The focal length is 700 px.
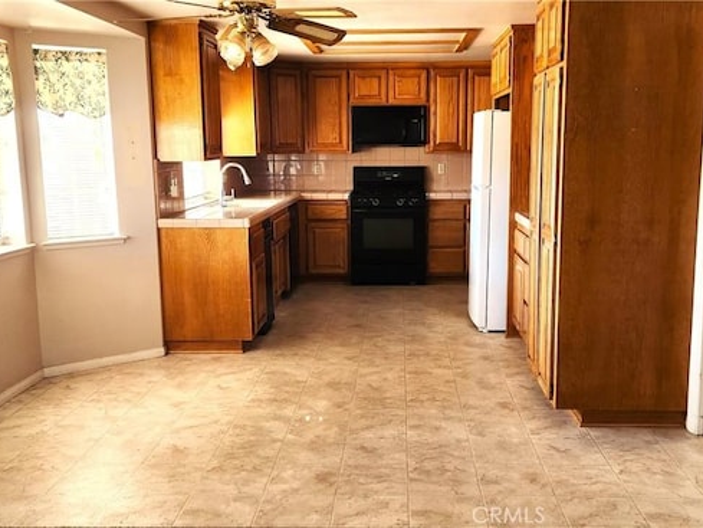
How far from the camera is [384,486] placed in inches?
113

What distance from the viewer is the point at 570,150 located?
126 inches

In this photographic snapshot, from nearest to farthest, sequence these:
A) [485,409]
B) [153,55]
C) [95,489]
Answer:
[95,489] < [485,409] < [153,55]

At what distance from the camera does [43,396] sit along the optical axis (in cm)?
407

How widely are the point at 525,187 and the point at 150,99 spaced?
8.63 ft

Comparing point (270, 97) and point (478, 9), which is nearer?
point (478, 9)

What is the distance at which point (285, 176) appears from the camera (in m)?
7.47

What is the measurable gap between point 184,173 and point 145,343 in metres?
1.47

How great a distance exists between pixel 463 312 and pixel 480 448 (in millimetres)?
2683

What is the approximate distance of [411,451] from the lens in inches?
126

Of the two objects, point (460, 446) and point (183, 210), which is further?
point (183, 210)

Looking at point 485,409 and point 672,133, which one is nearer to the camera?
point 672,133

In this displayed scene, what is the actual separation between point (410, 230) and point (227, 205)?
1952mm

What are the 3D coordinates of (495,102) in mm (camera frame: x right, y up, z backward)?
(1185, 1327, -5748)

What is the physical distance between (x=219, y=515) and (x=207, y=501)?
0.13 meters

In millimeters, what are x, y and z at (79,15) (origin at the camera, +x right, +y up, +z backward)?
(-1414, 1297, -3727)

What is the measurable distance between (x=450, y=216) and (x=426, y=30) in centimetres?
240

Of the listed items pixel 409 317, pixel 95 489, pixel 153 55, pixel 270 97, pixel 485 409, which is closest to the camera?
pixel 95 489

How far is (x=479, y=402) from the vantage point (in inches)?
150

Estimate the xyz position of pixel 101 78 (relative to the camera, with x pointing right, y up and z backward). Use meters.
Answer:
(-1.55, 1.15, -4.44)

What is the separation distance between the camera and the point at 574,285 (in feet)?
10.8

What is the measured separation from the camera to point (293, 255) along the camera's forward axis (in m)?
7.06

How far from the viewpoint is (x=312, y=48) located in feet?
19.0
